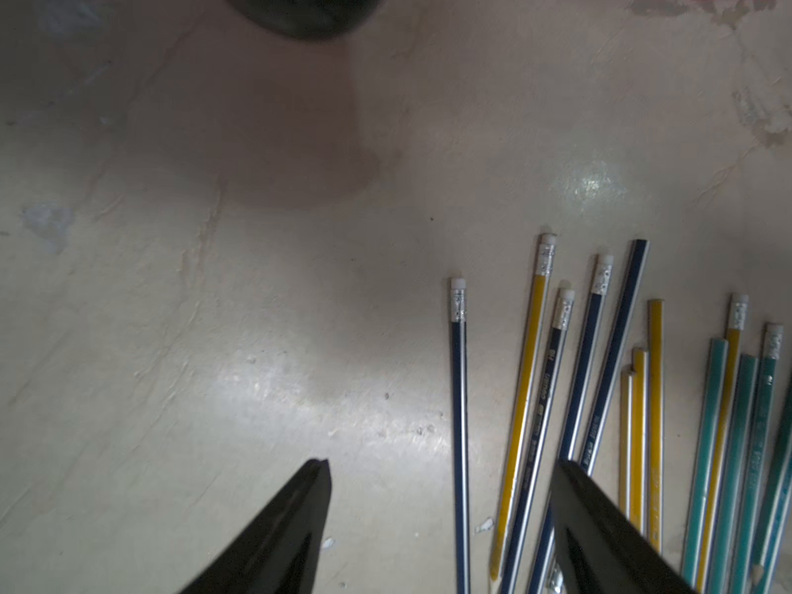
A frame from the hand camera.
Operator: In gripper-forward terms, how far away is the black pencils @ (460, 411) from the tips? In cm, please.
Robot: 5.5
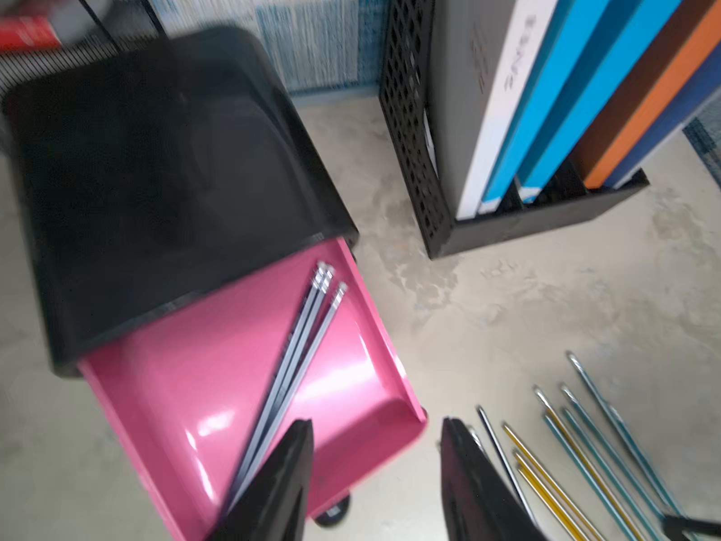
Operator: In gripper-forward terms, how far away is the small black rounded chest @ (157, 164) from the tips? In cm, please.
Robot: 13.8
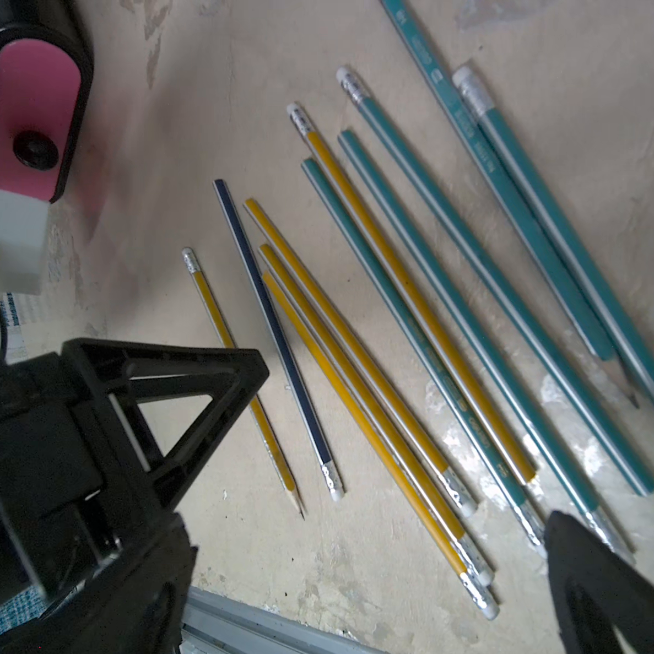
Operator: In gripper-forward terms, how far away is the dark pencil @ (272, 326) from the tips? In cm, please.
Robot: 13.0
